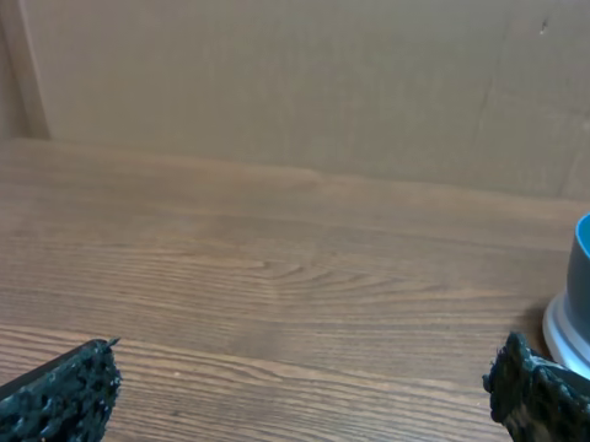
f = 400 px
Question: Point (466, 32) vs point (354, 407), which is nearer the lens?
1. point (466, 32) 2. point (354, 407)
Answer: 2.

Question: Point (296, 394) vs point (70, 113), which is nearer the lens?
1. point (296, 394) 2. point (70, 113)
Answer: 1.

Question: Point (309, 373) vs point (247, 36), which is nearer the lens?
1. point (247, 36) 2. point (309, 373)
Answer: 2.

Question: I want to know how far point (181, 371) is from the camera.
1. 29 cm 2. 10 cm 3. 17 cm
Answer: 1.

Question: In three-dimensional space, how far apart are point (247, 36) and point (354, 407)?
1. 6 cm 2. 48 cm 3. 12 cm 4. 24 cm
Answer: 2.

